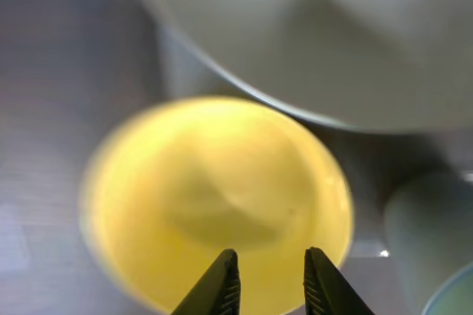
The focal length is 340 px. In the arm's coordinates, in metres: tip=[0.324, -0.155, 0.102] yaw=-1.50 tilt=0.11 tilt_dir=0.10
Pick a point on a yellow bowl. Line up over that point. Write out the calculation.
Yellow bowl: at (215, 177)
Going straight down, the gripper lands at: (273, 149)
Gap right in the picture ≈ -0.033 m
Gap up in the picture ≈ -0.017 m
Picture right, in the arm's axes = (cos(yaw), sin(yaw)) = (cos(-1.50), sin(-1.50)) = (0.071, -0.997)
Picture up, in the arm's axes = (-sin(yaw), cos(yaw)) = (0.997, 0.071)
Move = gap right × picture right + gap up × picture up = -0.033 × (0.071, -0.997) + (-0.017) × (0.997, 0.071) = (-0.019, 0.032) m
Target = tip + move = (0.324, -0.155) + (-0.019, 0.032) = (0.305, -0.123) m
Length of the move = √((-0.019)² + 0.032²) = 0.037 m
Lined up before moving (within 0.02 m)? 0.037 ≥ 0.02, so no
